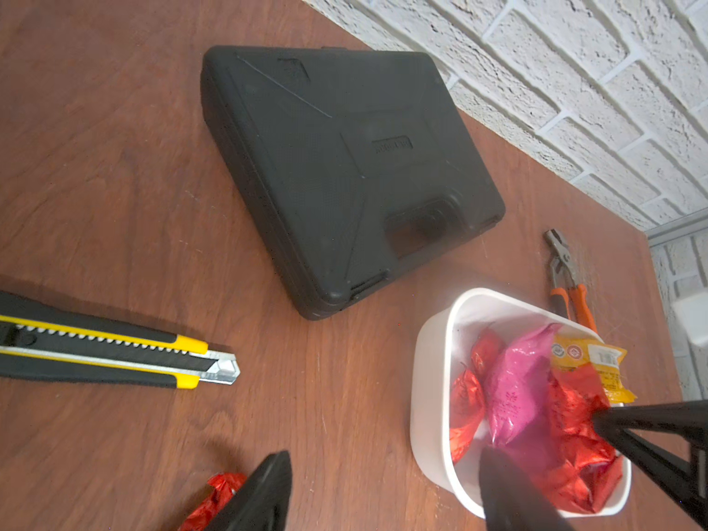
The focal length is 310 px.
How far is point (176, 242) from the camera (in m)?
0.23
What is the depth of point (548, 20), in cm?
38.4
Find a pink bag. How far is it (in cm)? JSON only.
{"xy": [516, 383], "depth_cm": 28.4}
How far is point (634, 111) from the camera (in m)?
0.47
